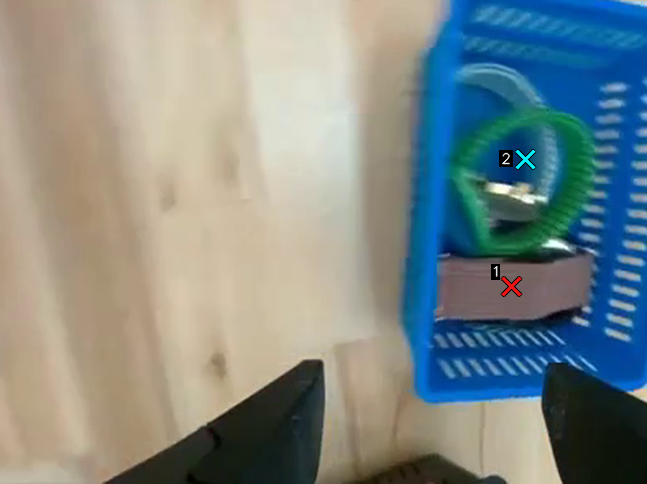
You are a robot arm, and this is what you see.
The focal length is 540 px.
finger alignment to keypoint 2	right: 5.2 cm; up: 2.9 cm
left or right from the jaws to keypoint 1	right
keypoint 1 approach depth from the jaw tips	9.5 cm
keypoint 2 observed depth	23.8 cm
